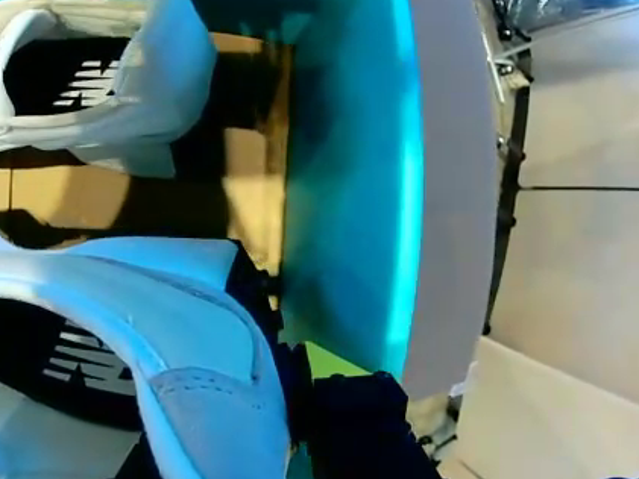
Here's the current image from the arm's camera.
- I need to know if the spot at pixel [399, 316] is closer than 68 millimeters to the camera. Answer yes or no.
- No.
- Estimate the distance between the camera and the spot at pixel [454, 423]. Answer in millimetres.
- Around 1368 millimeters.
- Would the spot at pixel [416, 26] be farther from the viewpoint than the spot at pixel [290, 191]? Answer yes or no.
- Yes.
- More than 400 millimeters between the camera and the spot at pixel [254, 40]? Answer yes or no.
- No.
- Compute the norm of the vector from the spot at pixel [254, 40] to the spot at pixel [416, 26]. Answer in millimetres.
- Around 171 millimeters.
